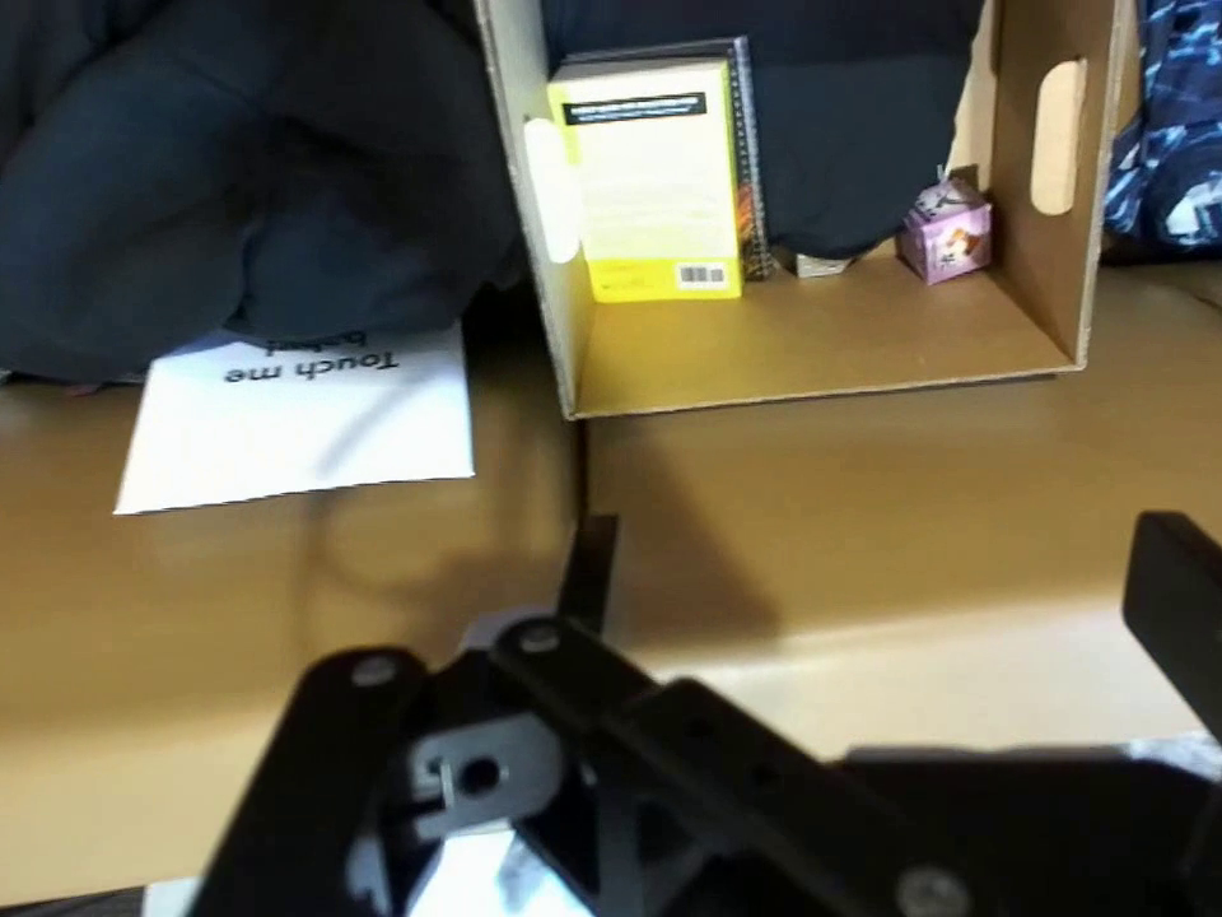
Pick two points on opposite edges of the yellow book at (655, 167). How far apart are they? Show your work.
True size ≈ 20.9 cm
Edges: (644, 52), (668, 299)
Size in pixels = √((668 − 644)² + (299 − 52)²) = 248 px
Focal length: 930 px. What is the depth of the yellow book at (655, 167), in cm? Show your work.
Depth = focal length × true size ÷ size in pixels = 930 × 20.9 ÷ 248 = 78.4 cm
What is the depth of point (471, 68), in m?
0.678
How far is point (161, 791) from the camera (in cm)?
58.4
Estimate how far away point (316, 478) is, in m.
0.661
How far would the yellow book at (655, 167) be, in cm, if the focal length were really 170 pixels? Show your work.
Depth = focal length × true size ÷ size in pixels = 170 × 20.9 ÷ 248 = 14.3 cm
